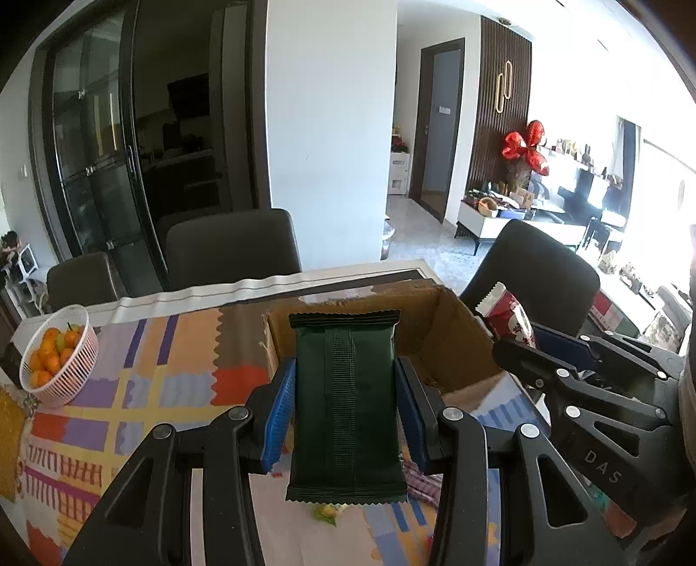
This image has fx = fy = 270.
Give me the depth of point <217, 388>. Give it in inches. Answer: 14.6
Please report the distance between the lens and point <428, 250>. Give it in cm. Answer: 226.0
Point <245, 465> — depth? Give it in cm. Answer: 6.5
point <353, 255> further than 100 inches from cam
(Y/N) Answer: N.
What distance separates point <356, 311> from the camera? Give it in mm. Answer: 318
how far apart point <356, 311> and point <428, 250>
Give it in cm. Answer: 211.5
